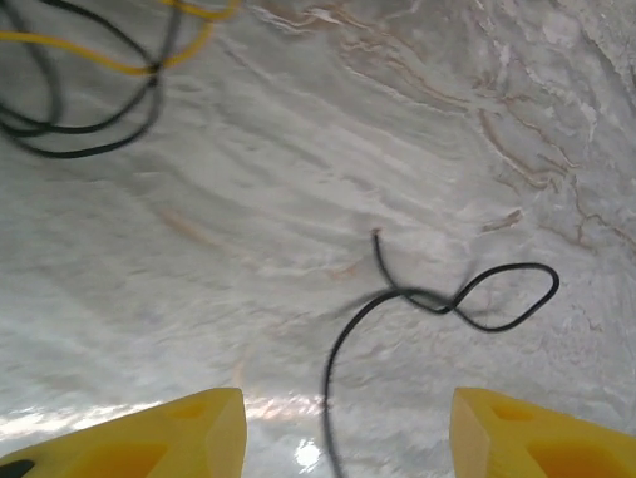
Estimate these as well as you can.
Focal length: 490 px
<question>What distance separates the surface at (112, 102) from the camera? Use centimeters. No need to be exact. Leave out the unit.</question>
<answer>14</answer>
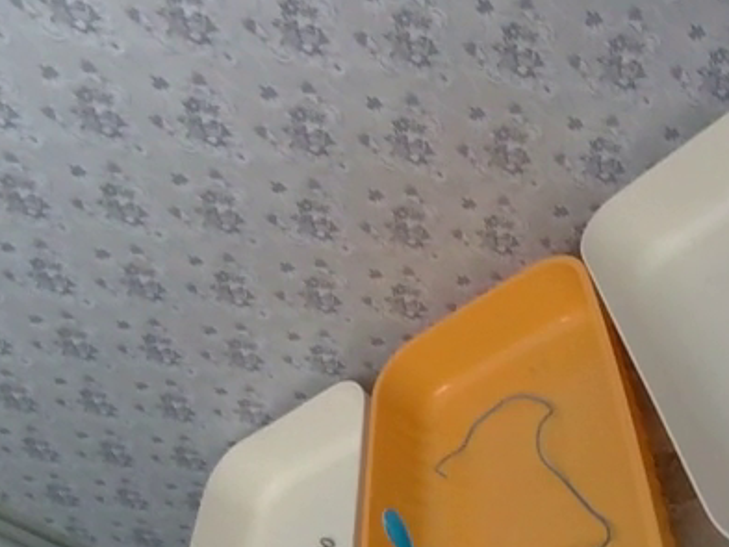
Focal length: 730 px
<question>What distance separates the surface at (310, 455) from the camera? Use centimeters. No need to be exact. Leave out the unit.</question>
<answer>83</answer>
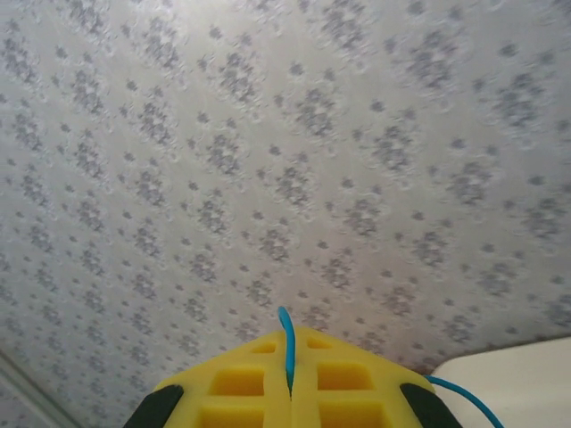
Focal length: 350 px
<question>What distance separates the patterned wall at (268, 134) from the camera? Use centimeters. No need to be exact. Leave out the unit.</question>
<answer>38</answer>
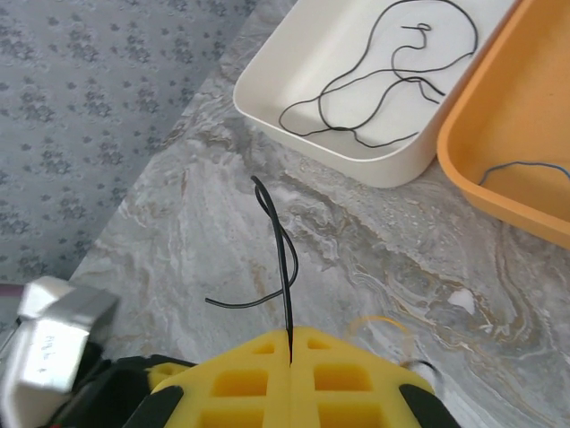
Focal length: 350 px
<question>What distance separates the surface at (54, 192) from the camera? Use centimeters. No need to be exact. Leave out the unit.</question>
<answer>57</answer>
